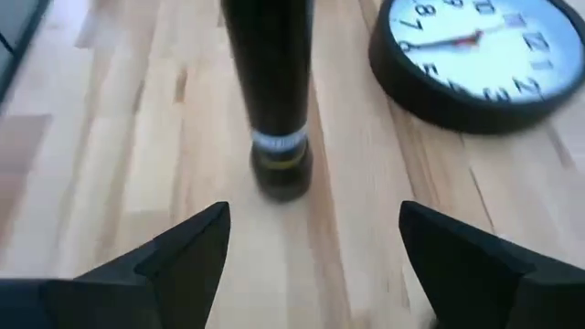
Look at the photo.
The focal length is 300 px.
<question>How far must I push the gripper forward so the fingertips line up with the round wall clock? Say it as you would aloud.</question>
<answer>two hundred sixteen millimetres</answer>
<question>left or right for the round wall clock</question>
<answer>right</answer>
